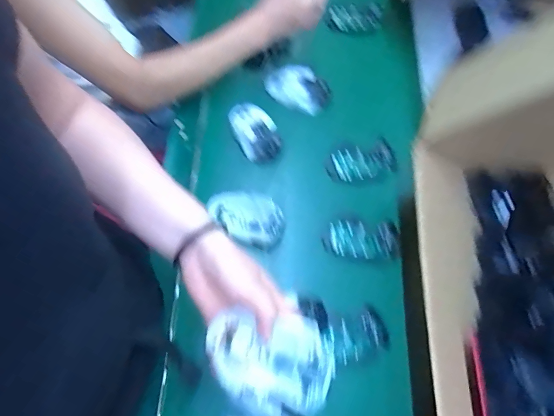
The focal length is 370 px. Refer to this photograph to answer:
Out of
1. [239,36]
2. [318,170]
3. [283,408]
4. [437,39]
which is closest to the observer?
[283,408]

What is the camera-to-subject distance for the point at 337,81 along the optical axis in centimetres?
78.7

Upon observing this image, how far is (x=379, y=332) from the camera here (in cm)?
52.4

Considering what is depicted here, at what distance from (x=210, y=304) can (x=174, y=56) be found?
17.56 inches

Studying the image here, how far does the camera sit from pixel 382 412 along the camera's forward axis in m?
0.487

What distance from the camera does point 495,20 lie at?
78.7 cm

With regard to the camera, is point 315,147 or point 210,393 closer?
point 210,393

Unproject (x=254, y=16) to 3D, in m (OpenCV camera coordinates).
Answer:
(-0.039, -0.315, 0.604)

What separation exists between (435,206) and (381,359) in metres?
0.233

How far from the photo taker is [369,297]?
54.1 cm

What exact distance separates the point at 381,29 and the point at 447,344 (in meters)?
0.594

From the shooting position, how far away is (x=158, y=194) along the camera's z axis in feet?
1.126

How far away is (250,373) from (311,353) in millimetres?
61

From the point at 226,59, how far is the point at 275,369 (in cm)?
53.8

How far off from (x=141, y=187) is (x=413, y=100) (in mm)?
601

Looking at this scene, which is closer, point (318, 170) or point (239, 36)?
point (239, 36)

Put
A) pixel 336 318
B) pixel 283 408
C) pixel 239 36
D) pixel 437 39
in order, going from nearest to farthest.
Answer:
pixel 283 408, pixel 336 318, pixel 239 36, pixel 437 39

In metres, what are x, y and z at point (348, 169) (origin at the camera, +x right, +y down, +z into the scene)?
(0.120, -0.065, 0.630)

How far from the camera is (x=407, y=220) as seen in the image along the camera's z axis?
0.636m

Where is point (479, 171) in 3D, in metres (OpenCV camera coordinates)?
(0.302, -0.054, 0.566)

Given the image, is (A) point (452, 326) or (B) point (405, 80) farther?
(B) point (405, 80)

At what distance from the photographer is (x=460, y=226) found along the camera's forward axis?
56.0 cm

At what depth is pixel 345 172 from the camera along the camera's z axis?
626 mm
